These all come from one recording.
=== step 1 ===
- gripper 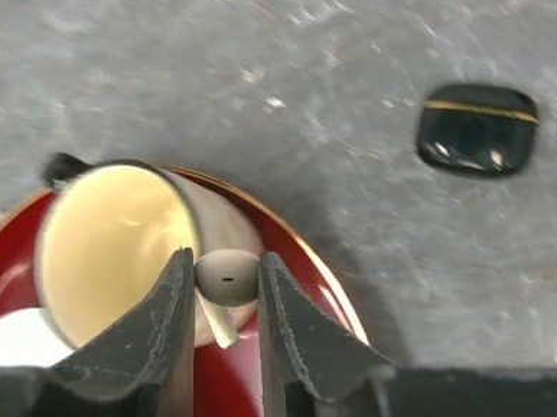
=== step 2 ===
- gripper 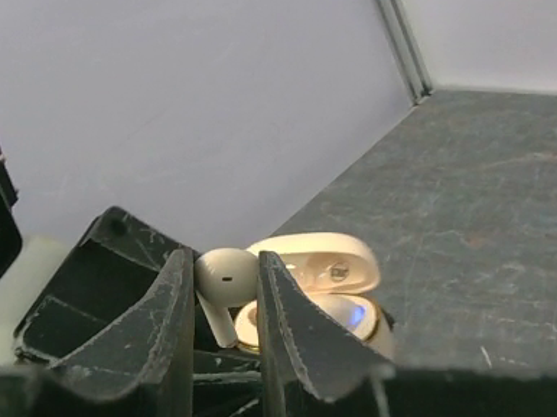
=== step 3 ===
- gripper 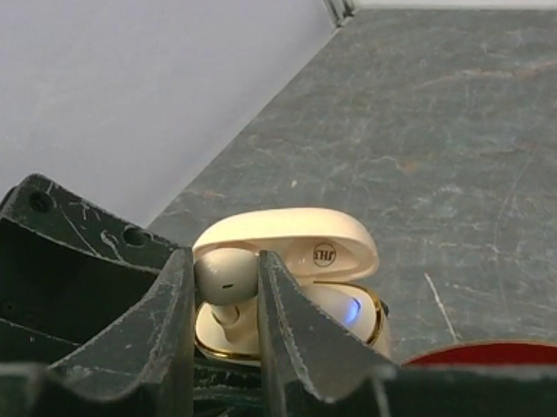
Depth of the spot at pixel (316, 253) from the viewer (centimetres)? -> about 15.6 centimeters
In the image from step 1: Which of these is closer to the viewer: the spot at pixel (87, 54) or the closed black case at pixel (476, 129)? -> the closed black case at pixel (476, 129)
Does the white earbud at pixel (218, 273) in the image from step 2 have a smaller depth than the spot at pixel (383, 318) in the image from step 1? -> yes
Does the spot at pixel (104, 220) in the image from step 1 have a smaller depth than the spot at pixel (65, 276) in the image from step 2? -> no
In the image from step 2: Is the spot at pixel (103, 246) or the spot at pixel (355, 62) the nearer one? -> the spot at pixel (103, 246)
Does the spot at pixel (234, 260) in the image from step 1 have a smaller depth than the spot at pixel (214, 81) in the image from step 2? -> yes
